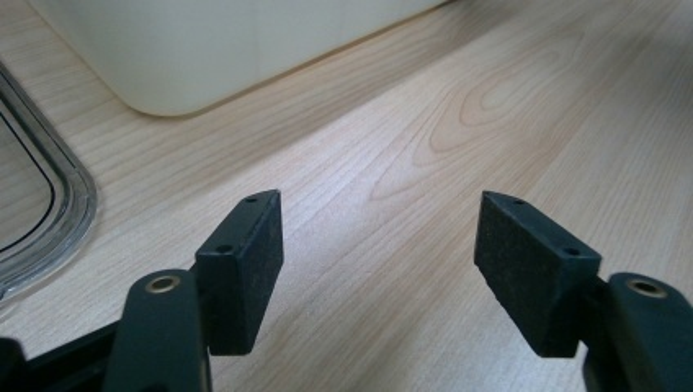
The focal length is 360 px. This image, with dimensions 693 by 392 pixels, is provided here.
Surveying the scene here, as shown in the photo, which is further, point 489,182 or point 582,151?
point 582,151

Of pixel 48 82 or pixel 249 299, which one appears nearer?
pixel 249 299

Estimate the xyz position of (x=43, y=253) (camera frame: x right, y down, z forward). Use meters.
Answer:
(-0.100, 0.019, 0.116)

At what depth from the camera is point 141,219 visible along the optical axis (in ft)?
0.43

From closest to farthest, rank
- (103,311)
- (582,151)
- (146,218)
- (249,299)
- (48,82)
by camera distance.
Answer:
(249,299) < (103,311) < (146,218) < (48,82) < (582,151)

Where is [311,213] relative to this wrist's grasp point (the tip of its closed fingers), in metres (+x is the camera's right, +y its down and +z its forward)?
(-0.024, -0.001, 0.029)

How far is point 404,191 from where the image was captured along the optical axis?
15.5 centimetres

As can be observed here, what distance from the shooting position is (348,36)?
207 millimetres

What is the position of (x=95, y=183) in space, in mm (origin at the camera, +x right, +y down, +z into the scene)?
(-98, -5, 137)

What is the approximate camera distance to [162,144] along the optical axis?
15.3 cm

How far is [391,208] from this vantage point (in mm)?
149

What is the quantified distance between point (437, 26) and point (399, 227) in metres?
0.18

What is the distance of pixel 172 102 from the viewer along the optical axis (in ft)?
0.50

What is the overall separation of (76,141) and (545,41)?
29.7 cm

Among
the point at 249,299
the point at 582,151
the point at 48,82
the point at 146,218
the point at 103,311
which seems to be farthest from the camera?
the point at 582,151

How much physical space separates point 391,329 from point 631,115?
0.21 meters

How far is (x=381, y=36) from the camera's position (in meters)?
0.23

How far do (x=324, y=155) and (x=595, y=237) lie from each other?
12.5 centimetres

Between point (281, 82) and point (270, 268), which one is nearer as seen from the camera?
point (270, 268)

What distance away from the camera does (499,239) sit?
0.282 ft

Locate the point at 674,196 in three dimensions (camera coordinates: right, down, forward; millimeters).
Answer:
(164, 0, 176)

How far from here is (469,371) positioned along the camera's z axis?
0.11 meters

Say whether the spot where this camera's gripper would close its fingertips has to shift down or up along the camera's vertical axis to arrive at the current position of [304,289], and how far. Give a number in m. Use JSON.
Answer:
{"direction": "down", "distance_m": 0.025}

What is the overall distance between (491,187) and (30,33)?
0.25 metres

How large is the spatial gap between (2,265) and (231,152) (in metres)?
0.08

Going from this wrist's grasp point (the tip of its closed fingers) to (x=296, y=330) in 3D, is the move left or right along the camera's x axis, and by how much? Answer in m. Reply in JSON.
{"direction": "left", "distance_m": 0.026}

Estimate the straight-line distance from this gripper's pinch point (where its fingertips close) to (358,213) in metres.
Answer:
0.03
